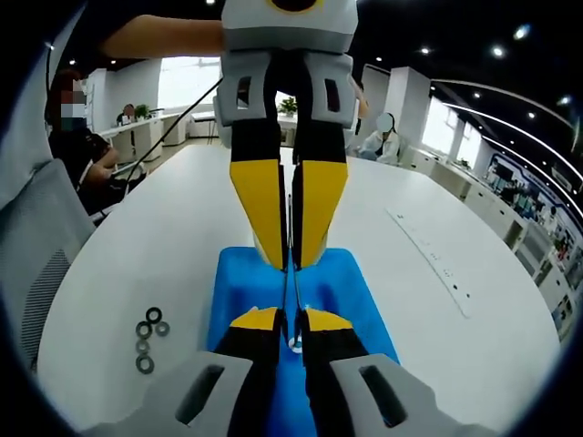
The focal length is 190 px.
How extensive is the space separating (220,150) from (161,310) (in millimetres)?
580

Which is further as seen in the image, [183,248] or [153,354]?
[183,248]

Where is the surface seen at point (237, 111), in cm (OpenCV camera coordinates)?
(-2.7, -5.3, 7.8)

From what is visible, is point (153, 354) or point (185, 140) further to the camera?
point (185, 140)

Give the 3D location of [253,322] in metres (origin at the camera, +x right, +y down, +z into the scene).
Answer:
(-0.020, 0.050, 0.085)

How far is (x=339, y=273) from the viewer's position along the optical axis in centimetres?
18.2

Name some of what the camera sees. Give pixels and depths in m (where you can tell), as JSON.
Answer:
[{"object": "container", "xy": [356, 291], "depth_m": 0.152}, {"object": "tweezers", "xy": [297, 289]}]

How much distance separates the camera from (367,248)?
271mm

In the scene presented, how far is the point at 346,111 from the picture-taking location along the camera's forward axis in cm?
8.3

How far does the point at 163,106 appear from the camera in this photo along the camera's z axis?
3.250 meters

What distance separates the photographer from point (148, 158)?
2527mm

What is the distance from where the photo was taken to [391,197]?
462 mm

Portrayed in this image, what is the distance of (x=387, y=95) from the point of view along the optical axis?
3352 millimetres

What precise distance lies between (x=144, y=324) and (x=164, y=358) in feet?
0.135

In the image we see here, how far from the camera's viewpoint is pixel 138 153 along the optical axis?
2.438m

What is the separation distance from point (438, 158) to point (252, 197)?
3.384 m

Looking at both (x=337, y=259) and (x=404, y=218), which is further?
(x=404, y=218)

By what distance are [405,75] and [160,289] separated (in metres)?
4.760
